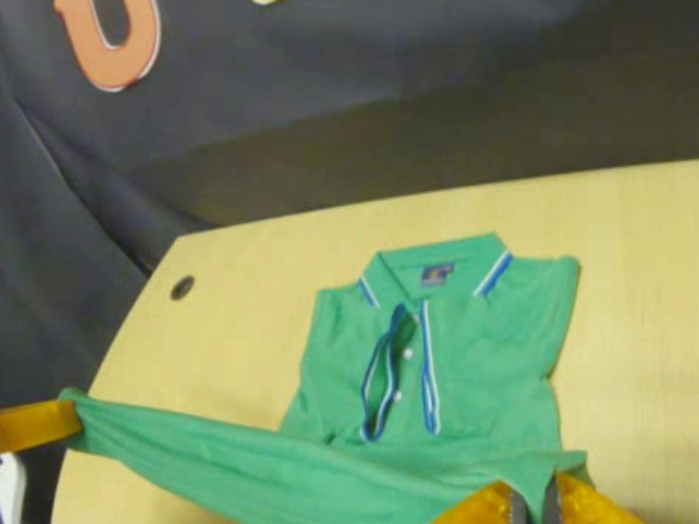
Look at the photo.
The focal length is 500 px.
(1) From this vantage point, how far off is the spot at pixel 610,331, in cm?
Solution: 37.3 cm
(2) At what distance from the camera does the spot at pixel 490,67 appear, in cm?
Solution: 43.9 cm
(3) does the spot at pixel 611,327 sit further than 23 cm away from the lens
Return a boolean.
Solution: true
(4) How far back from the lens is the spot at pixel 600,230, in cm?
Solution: 46.2 cm
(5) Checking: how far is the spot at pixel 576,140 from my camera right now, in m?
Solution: 0.486 m
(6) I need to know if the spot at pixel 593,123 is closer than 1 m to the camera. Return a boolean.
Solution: true
